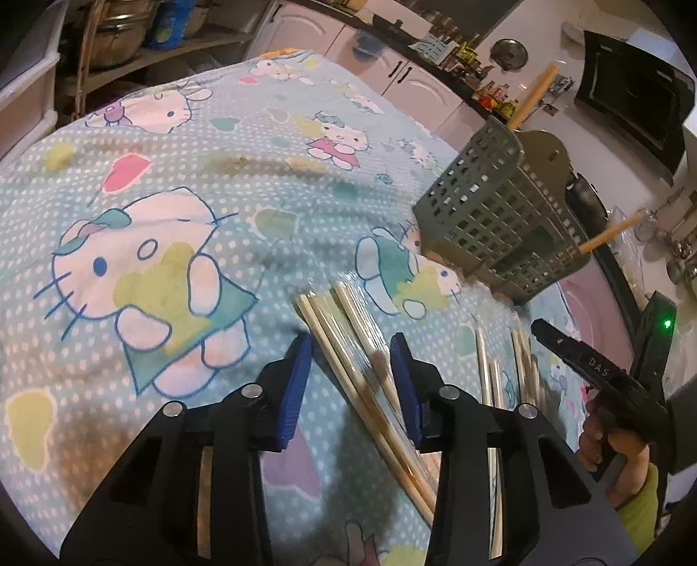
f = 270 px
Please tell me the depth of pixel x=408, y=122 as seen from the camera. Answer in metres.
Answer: It's roughly 0.468 m from the lens.
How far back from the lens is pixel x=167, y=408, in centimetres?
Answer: About 6.2 cm.
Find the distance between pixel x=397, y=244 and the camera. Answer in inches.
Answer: Maybe 7.7 in.
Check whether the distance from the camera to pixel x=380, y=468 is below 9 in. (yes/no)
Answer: yes
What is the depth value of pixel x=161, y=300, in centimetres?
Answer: Estimated at 9.0 cm.
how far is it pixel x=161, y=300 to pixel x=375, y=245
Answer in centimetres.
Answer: Straight line: 13.5 cm.
